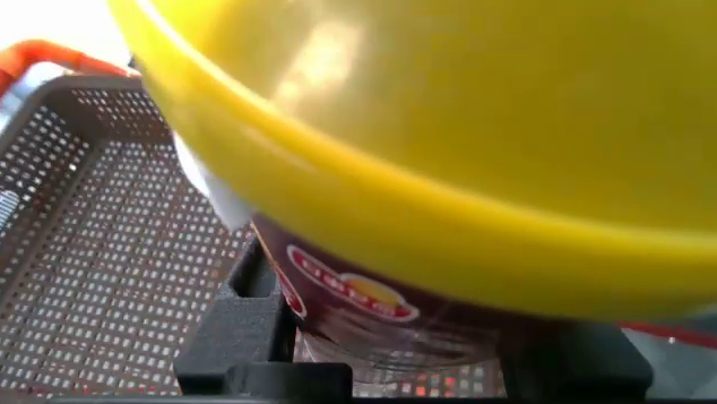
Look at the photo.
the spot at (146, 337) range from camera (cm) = 34.0
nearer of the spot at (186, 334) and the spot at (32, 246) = spot at (186, 334)
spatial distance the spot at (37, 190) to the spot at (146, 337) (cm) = 22.1
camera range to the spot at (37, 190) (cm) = 40.4
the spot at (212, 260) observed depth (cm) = 36.8
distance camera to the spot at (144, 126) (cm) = 41.7
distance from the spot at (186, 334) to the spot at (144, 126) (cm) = 24.0
